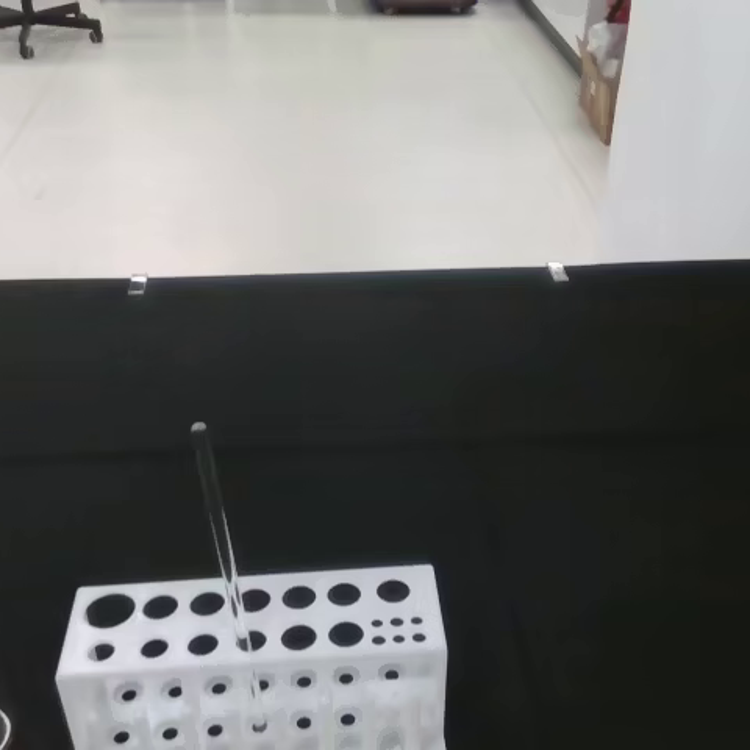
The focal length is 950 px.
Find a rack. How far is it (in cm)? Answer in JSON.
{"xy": [255, 658], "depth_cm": 56.3}
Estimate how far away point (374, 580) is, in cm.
61.9
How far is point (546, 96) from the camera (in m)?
3.635
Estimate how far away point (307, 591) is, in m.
0.616
